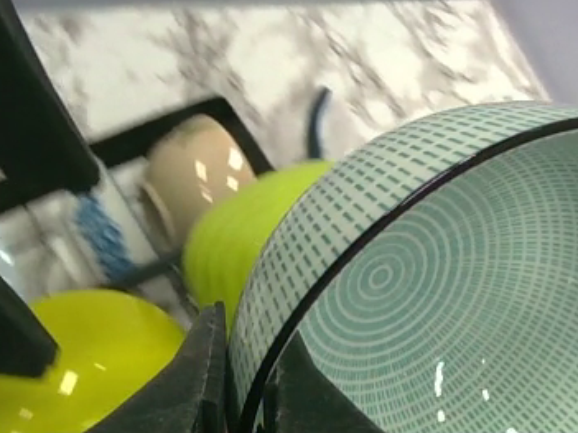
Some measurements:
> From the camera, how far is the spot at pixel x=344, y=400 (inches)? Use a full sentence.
The distance between the lens and the spot at pixel x=344, y=400 is 3.6 in.
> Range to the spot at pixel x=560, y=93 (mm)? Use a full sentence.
The distance from the camera to the spot at pixel x=560, y=93 is 708 mm.
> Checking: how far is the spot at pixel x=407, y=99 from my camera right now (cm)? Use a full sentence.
From the viewpoint of this photo, the spot at pixel x=407, y=99 is 67.4 cm away.
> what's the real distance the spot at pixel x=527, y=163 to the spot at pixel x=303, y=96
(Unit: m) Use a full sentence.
The Euclidean distance from the spot at pixel x=527, y=163 to the spot at pixel x=303, y=96 measures 0.522 m.
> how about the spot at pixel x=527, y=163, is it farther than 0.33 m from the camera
No
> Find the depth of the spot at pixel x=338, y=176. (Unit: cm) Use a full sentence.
The spot at pixel x=338, y=176 appears at a camera distance of 11.8 cm.
